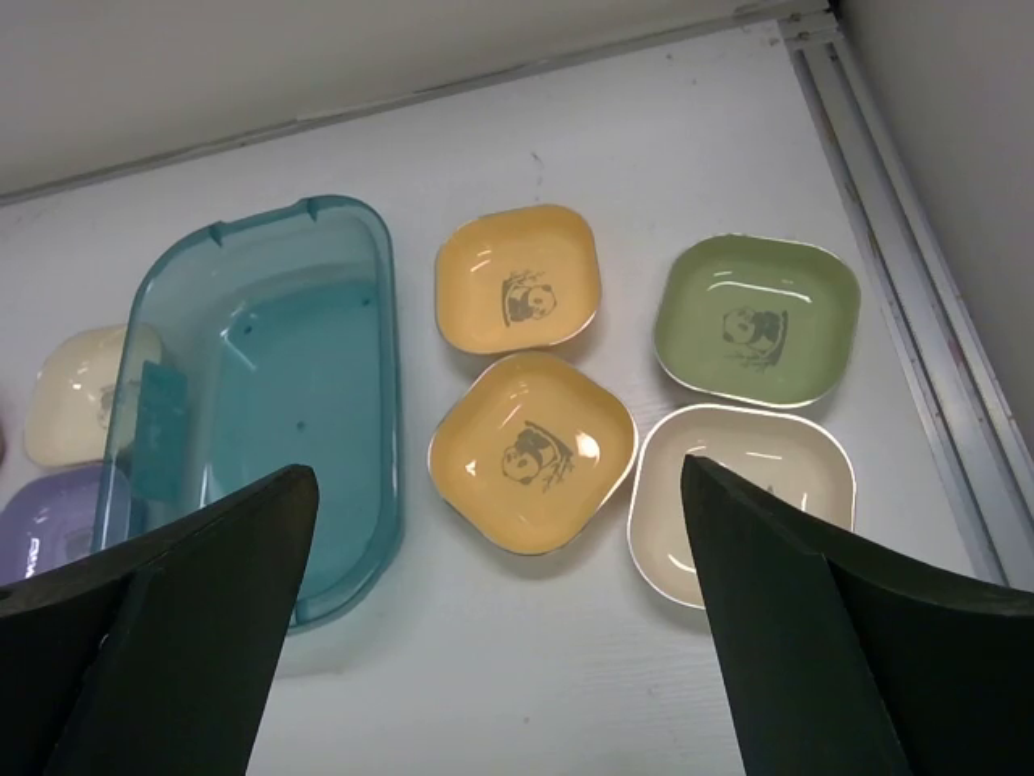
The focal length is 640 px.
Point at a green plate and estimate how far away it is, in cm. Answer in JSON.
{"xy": [760, 314], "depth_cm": 51.8}
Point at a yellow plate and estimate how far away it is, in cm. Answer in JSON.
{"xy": [533, 448], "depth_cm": 51.6}
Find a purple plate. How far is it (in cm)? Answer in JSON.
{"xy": [49, 518], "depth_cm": 58.4}
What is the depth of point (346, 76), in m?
0.718
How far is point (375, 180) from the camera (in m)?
0.680
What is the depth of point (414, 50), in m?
0.695
